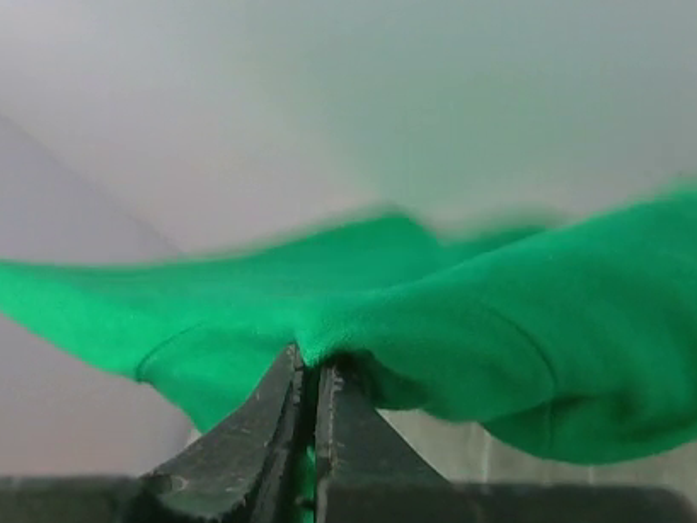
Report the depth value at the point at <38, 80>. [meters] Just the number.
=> 0.759
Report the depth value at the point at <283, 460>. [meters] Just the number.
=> 0.084
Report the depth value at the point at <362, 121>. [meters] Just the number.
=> 0.645
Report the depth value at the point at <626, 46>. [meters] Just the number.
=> 0.487
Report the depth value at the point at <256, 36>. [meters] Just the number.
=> 0.593
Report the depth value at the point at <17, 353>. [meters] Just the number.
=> 0.838
